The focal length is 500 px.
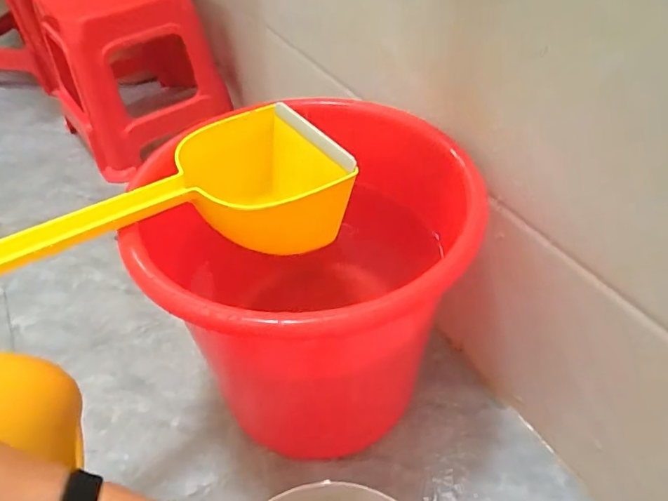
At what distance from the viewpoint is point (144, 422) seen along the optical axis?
0.702m

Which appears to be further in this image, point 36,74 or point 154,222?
point 36,74

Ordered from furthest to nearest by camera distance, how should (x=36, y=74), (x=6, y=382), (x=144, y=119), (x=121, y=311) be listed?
(x=36, y=74) > (x=144, y=119) > (x=121, y=311) > (x=6, y=382)

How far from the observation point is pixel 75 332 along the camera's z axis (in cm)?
83.4

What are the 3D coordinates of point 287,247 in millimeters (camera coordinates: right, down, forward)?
(-55, -4, 590)

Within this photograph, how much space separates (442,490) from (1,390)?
50.0 centimetres

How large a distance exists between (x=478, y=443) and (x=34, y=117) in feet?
4.351

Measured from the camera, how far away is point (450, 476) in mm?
639

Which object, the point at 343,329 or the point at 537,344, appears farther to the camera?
the point at 537,344

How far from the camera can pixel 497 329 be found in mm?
673

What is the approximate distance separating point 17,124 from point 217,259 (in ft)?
3.159

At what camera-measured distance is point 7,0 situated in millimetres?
1264

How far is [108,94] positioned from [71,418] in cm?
83.7

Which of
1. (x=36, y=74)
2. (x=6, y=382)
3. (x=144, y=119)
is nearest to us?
(x=6, y=382)

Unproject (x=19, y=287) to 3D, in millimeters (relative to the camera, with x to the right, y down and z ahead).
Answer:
(-578, 68, 915)

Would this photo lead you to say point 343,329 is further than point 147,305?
No

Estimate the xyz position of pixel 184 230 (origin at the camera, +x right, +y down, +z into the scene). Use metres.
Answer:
(-0.198, -0.027, 0.661)

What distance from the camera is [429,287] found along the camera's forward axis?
41.4 centimetres

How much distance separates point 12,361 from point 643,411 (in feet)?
1.967

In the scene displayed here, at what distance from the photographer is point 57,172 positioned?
3.639 feet

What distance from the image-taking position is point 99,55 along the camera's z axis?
1.002 meters

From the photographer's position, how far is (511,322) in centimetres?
64.5

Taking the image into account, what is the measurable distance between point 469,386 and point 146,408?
472 millimetres
